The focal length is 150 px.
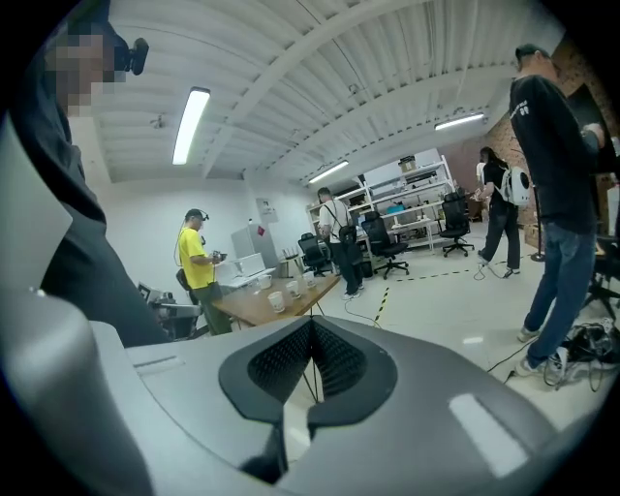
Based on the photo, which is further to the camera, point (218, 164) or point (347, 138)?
point (347, 138)

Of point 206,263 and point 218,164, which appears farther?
point 218,164

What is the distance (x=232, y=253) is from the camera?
2.477 metres

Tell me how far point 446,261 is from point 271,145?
378.2 centimetres

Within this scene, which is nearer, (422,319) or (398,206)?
(422,319)

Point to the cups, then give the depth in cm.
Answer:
(277, 301), 68.7 cm

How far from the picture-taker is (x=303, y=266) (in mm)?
3557

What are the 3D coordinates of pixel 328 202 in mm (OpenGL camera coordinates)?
(215, 531, -1898)

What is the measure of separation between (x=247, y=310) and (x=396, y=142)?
4.285m

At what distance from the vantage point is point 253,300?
0.943 meters

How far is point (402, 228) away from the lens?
303.9 cm

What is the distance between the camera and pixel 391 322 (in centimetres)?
126.2

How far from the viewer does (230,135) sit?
155.3 centimetres

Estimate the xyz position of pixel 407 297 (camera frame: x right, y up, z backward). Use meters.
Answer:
(1.160, -0.676, -1.548)

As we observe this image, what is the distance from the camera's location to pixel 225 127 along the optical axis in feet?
4.947

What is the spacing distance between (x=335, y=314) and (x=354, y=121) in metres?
2.961

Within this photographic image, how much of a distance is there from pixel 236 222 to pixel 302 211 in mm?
1992

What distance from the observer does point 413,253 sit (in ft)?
9.674
